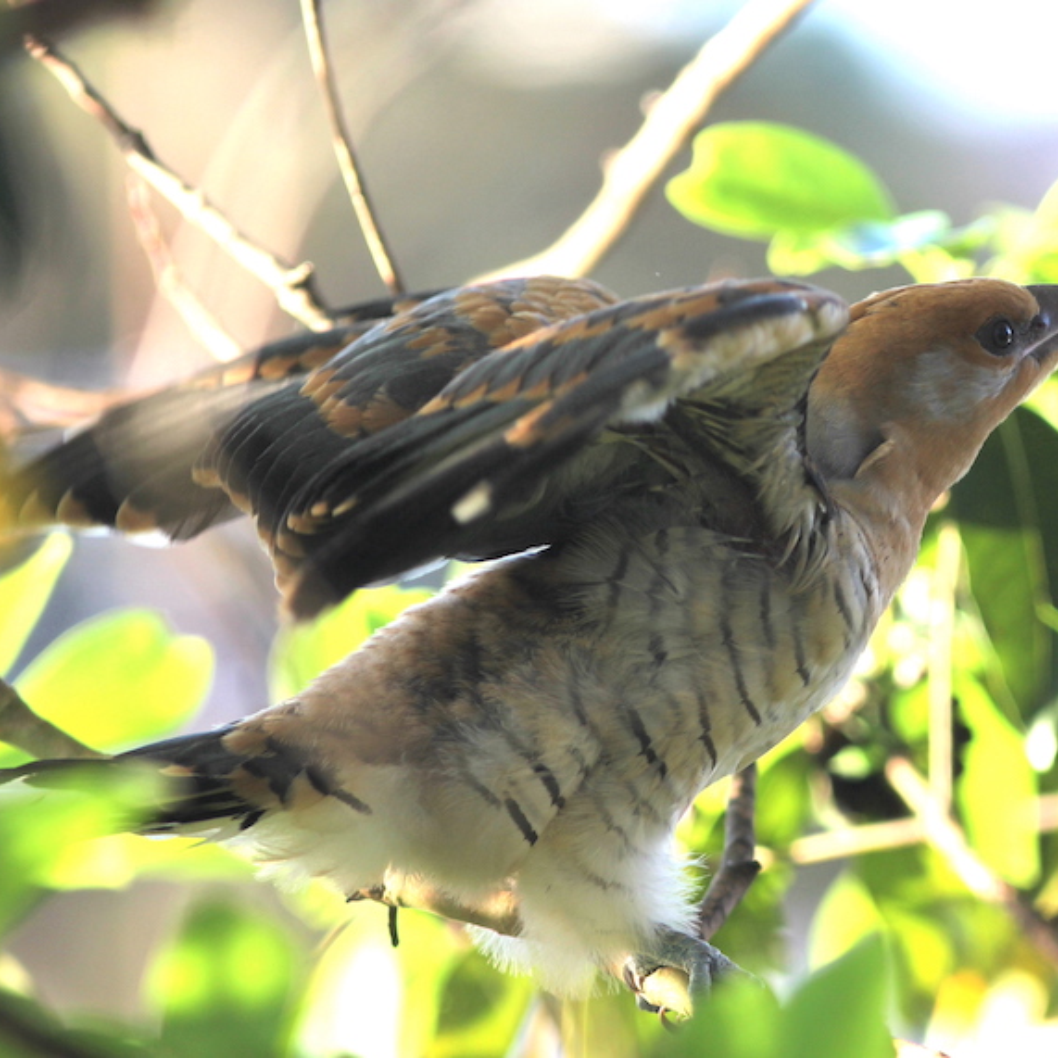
**How far away does the green leaf at column 1036, row 553 sit from the point where this was shot? I need it in inches. Round it.**
approx. 24 inches

**how far is it the green leaf at column 1036, row 553 to point column 984, row 508
I need it in inches. Round it.**
approx. 1 inch

**Compute the depth of point column 649, row 818 in camera coordinates. I need it in inches. Round it.**
approx. 23 inches

**Estimate depth: point column 982, row 771. I need it in inches. Round it.**
approx. 26 inches

